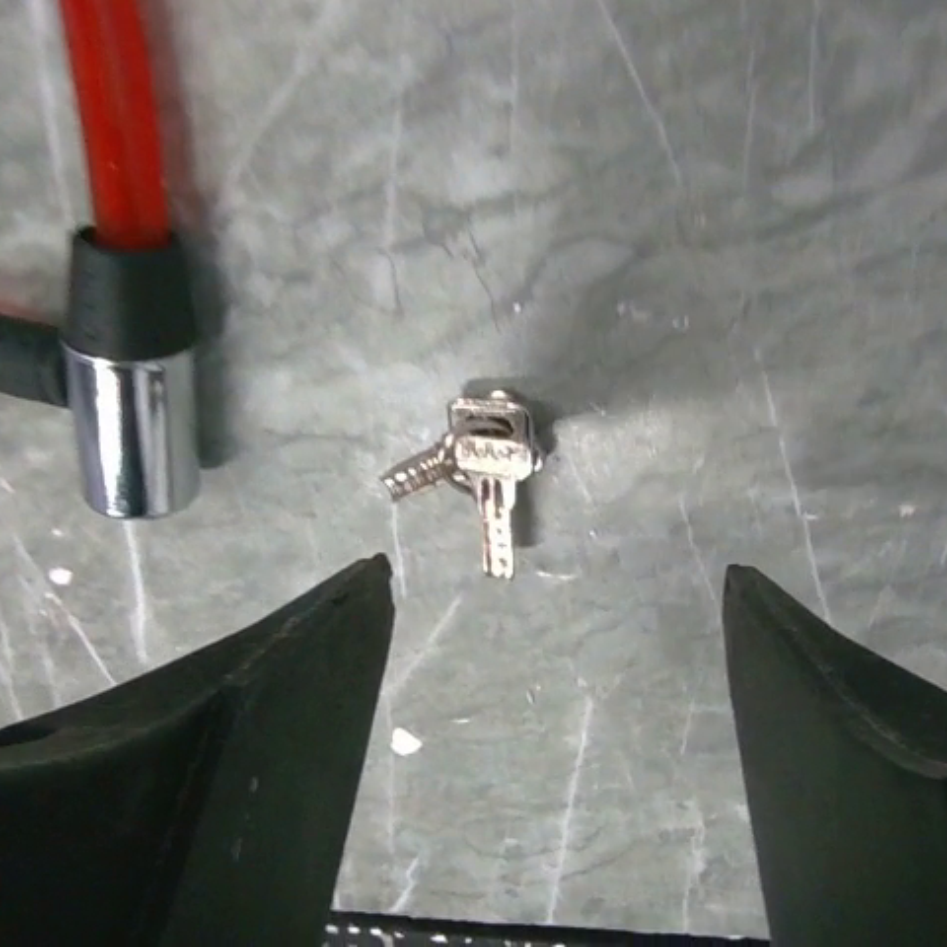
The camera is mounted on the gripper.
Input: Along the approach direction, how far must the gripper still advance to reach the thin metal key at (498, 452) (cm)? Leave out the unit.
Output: 3.6
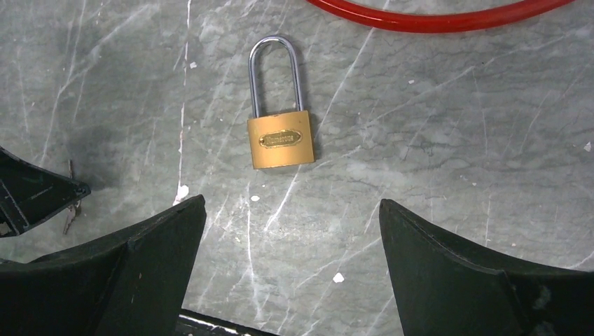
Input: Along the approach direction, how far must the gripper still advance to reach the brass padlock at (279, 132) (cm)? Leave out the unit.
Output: 10.8
